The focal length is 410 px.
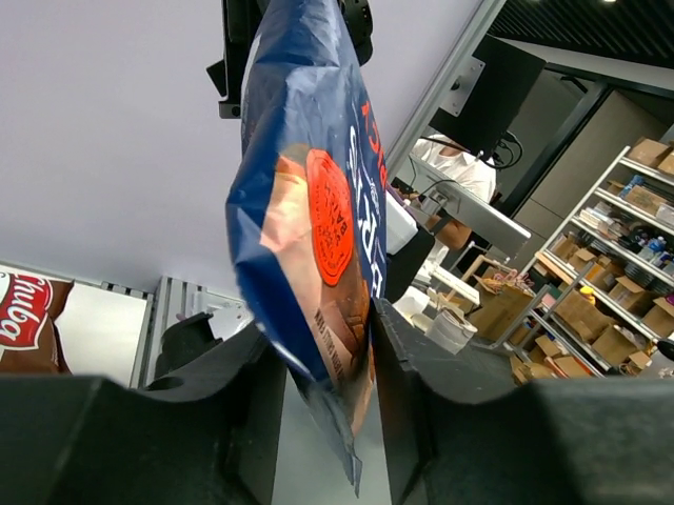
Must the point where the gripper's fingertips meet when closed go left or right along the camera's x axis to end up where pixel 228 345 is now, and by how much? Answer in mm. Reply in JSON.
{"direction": "left", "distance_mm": 25}

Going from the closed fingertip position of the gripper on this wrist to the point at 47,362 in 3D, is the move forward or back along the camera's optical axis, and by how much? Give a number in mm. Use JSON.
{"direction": "forward", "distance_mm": 337}

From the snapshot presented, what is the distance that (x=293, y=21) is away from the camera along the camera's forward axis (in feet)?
0.356

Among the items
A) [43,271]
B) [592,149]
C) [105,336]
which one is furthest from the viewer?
[592,149]

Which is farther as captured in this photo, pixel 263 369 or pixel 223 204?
pixel 223 204

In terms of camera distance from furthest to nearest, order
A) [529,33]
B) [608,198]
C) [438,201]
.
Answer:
[529,33]
[608,198]
[438,201]

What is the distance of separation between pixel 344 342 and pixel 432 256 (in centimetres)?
146.9

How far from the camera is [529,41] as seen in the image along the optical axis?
5.113 metres

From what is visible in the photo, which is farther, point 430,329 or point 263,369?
point 430,329

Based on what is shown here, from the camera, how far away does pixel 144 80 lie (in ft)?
2.010

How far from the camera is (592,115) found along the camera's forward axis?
168.72 inches

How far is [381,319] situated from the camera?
0.123m

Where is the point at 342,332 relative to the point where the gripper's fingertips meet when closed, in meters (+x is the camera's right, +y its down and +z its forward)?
(0.003, 0.001, -0.042)

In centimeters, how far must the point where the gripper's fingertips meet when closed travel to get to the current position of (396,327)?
4.0

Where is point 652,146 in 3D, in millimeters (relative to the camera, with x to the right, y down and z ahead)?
(2648, -926, 3422)

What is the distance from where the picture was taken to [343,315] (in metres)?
0.108

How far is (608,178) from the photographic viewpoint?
3.689 metres

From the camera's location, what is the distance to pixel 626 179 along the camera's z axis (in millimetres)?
3601

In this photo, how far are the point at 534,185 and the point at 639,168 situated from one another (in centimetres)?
119.7

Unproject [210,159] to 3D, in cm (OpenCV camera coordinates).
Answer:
(-22.0, -16.6, 70.2)

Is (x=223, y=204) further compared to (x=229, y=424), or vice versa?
(x=223, y=204)

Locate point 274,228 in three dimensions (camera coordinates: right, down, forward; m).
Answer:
(-0.012, -0.005, 0.077)

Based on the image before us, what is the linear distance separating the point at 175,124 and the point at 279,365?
0.643m

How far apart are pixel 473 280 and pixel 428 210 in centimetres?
292.5

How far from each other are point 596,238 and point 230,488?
13.744 feet

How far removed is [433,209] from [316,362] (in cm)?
94.8

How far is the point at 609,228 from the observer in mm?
3492
